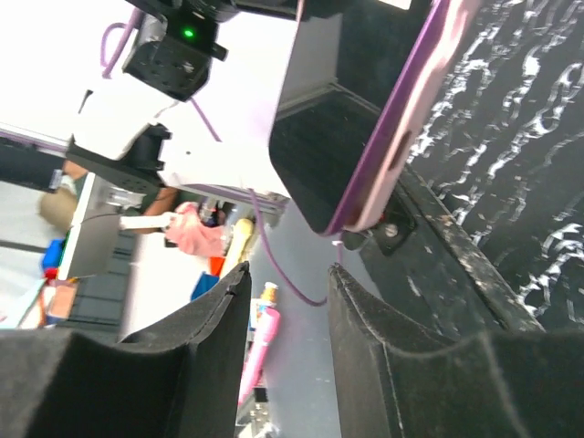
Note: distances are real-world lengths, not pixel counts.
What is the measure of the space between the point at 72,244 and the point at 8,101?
1.135ft

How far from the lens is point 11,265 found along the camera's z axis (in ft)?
8.292

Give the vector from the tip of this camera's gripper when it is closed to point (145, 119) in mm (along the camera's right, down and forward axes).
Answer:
(-151, -128, 221)

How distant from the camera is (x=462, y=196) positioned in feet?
1.416

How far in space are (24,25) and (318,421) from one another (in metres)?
0.796

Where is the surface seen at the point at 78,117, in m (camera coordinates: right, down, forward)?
(-0.246, -0.121, 0.406)

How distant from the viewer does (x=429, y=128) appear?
50.7 centimetres

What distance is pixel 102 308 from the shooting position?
7.500 ft

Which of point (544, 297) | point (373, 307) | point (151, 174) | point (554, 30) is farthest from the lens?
point (151, 174)

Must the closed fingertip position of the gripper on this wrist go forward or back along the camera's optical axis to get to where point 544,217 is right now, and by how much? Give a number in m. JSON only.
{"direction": "forward", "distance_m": 0.193}

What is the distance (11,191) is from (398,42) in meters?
3.626

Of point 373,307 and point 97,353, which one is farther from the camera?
point 373,307

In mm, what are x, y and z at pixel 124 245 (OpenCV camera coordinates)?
(-1284, 178, 2723)

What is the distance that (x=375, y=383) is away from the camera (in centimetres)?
6.3

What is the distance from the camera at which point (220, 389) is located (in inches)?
3.38

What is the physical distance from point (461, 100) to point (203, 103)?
1.591 feet

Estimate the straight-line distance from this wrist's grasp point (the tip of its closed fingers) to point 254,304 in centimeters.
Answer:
70.0

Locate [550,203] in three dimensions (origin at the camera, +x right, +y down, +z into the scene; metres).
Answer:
(0.248, -0.018, 0.340)

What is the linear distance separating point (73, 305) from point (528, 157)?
2.520 meters

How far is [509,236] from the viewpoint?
0.368m

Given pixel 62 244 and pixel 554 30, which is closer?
pixel 554 30

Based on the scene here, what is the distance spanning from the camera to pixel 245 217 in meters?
1.052

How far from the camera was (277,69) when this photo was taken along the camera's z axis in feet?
2.330

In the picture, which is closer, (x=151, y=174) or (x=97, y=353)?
(x=97, y=353)

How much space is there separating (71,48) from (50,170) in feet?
1.115

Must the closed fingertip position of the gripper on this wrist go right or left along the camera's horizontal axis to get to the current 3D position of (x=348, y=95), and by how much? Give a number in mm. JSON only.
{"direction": "right", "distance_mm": 22}

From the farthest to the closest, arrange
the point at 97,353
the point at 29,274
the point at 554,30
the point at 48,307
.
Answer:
the point at 29,274
the point at 48,307
the point at 554,30
the point at 97,353
